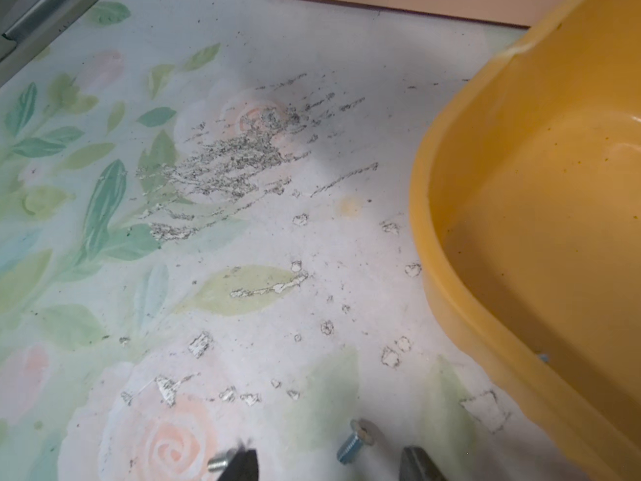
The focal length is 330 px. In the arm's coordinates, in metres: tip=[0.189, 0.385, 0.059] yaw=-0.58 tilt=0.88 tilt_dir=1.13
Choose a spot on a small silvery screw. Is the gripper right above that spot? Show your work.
Small silvery screw: at (359, 438)
Going straight down, the gripper lands at: (339, 451)
Gap right in the image ≈ 0.008 m
Gap up in the image ≈ 0.005 m
Image right, in the arm's axes = (cos(yaw), sin(yaw)) = (cos(-0.58), sin(-0.58)) = (0.836, -0.548)
Image up, in the arm's axes = (-sin(yaw), cos(yaw)) = (0.548, 0.836)
Move = gap right × image right + gap up × image up = 0.008 × (0.836, -0.548) + 0.005 × (0.548, 0.836) = (0.009, 0.000) m
Target = tip + move = (0.189, 0.385) + (0.009, 0.000) = (0.198, 0.385) m
Distance to move = √(0.009² + 0.000²) = 0.009 m
Lined up (within 0.02 m)? 0.009 < 0.02, so yes
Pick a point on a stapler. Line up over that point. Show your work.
Stapler: at (4, 15)
Going straight down, the gripper lands at: (339, 451)
Gap right in the image ≈ -0.249 m
Gap up in the image ≈ 0.277 m
Image right, in the arm's axes = (cos(yaw), sin(yaw)) = (cos(-0.58), sin(-0.58)) = (0.836, -0.548)
Image up, in the arm's axes = (-sin(yaw), cos(yaw)) = (0.548, 0.836)
Move = gap right × image right + gap up × image up = -0.249 × (0.836, -0.548) + 0.277 × (0.548, 0.836) = (-0.056, 0.368) m
Target = tip + move = (0.189, 0.385) + (-0.056, 0.368) = (0.133, 0.753) m
Distance to move = √((-0.056)² + 0.368²) = 0.372 m
Lined up to begin with (within 0.02 m)? 0.372 ≥ 0.02, so no
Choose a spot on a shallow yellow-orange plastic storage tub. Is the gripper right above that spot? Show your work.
Shallow yellow-orange plastic storage tub: at (587, 262)
Going straight down, the gripper lands at: (339, 451)
Gap right in the image ≈ 0.111 m
Gap up in the image ≈ 0.072 m
Image right, in the arm's axes = (cos(yaw), sin(yaw)) = (cos(-0.58), sin(-0.58)) = (0.836, -0.548)
Image up, in the arm's axes = (-sin(yaw), cos(yaw)) = (0.548, 0.836)
Move = gap right × image right + gap up × image up = 0.111 × (0.836, -0.548) + 0.072 × (0.548, 0.836) = (0.132, -0.001) m
Target = tip + move = (0.189, 0.385) + (0.132, -0.001) = (0.321, 0.384) m
Distance to move = √(0.132² + (-0.001)²) = 0.132 m
Lined up (within 0.02 m)? 0.132 ≥ 0.02, so no
